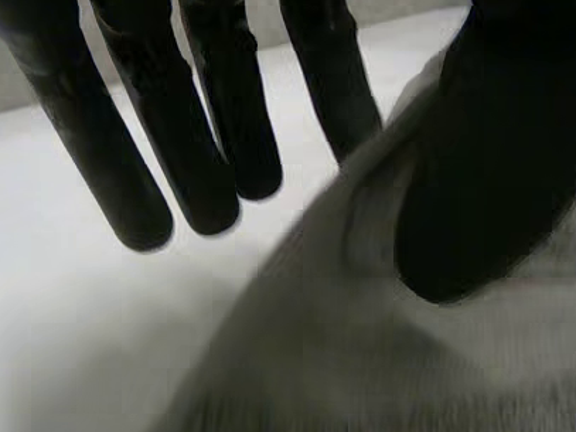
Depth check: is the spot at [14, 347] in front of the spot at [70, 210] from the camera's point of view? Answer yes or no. Yes
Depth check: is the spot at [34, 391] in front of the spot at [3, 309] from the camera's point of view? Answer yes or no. Yes
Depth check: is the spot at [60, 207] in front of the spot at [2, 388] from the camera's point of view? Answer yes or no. No
